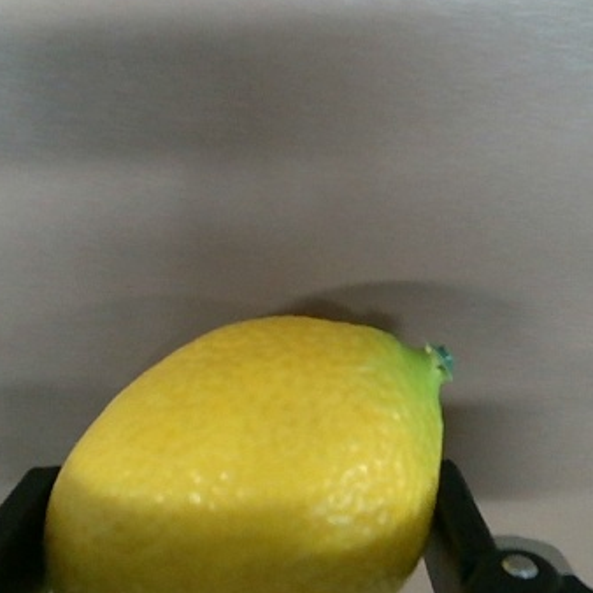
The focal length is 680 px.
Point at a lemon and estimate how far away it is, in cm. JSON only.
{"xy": [242, 502], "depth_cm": 11.0}
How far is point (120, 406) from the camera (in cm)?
12.9
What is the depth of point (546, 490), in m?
0.160
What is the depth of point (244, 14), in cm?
13.5
